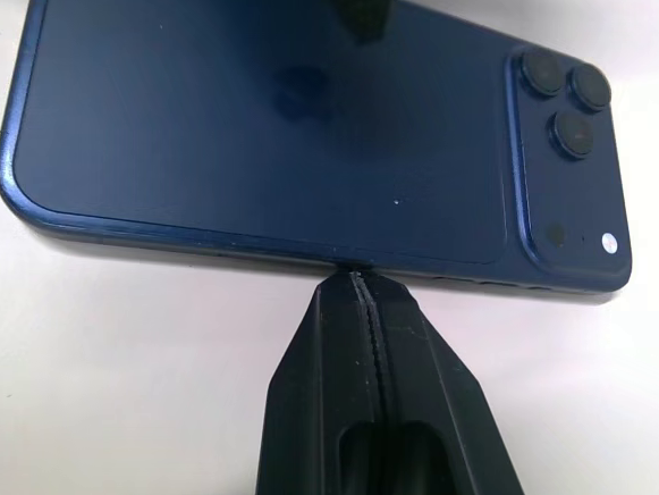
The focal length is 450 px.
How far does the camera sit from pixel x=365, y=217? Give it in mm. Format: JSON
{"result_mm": 97}
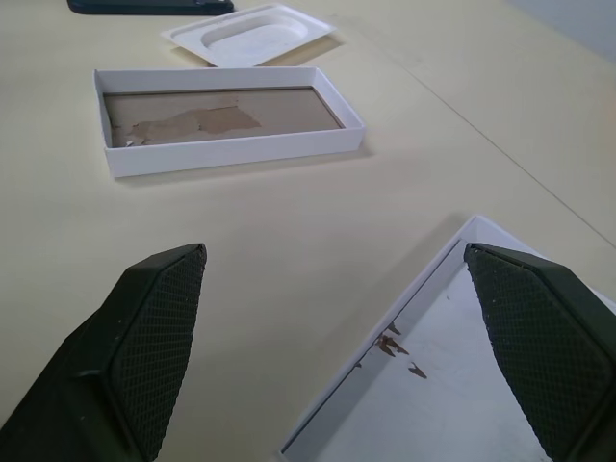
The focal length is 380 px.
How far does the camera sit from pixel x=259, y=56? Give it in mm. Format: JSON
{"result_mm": 354}
